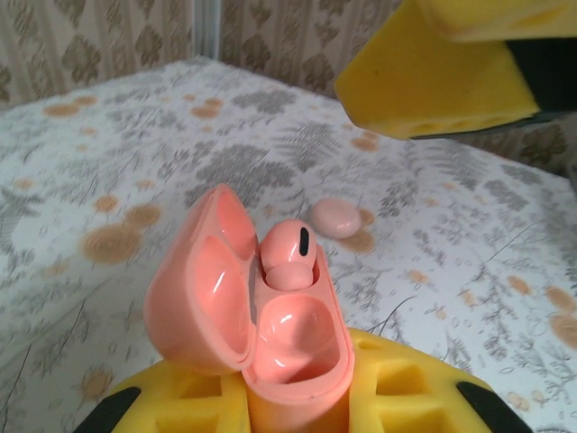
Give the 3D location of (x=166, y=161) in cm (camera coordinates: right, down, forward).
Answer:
(-14.2, -6.3, 39.8)

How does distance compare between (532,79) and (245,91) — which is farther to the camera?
(245,91)

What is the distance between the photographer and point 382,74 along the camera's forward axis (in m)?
0.097

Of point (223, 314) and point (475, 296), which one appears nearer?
point (223, 314)

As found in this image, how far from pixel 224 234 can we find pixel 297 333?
2.9 cm

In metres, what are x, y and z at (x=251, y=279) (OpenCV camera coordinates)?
(-0.009, 0.015, 0.084)

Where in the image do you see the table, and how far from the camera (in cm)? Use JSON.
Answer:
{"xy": [117, 144], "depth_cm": 40.9}

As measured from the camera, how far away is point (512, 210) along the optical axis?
44.4 cm

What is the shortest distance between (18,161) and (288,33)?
52.0 centimetres

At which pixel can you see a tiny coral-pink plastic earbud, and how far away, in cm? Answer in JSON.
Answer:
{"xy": [287, 257], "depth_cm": 8.8}

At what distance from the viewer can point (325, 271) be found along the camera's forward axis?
0.091m

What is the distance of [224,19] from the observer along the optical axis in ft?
2.371

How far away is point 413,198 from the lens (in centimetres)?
42.5

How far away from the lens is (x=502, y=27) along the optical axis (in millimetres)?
51

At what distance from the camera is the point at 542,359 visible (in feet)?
0.897

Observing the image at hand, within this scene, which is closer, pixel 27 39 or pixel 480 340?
pixel 480 340

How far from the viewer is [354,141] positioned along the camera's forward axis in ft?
1.721

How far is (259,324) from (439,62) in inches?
3.33
